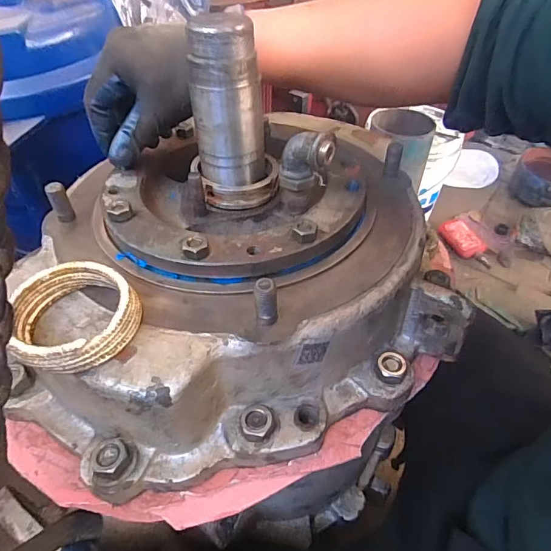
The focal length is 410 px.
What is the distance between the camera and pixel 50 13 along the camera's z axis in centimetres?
51.1

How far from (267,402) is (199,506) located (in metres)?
0.087

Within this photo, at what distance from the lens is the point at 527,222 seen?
1.314 metres

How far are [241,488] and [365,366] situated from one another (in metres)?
0.138

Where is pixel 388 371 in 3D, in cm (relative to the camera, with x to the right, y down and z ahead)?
(9.2, 7.8, 33.8)

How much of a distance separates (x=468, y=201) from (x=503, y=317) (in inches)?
21.63

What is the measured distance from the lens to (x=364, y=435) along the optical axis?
33.4cm

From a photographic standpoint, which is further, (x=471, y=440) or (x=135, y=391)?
(x=471, y=440)

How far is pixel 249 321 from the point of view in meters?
0.297

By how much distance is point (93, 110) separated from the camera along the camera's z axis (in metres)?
0.374

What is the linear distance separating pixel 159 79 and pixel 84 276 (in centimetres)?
18.0

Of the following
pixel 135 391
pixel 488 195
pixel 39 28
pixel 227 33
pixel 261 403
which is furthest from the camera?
pixel 488 195

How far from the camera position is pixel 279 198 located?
389 mm

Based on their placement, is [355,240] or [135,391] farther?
[355,240]

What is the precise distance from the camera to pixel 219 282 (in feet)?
1.059

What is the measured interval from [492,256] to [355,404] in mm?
1127

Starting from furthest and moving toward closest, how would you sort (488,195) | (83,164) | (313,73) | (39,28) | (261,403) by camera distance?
(488,195) > (83,164) > (39,28) > (313,73) > (261,403)

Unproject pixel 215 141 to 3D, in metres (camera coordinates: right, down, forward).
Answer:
(-0.050, -0.112, 0.347)

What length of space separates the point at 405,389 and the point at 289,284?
0.129 metres

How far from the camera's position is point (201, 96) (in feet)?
1.064

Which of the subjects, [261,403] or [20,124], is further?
[20,124]

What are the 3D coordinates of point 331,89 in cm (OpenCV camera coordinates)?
(5.4, -18.1, 40.4)

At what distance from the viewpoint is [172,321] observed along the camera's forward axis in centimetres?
30.0
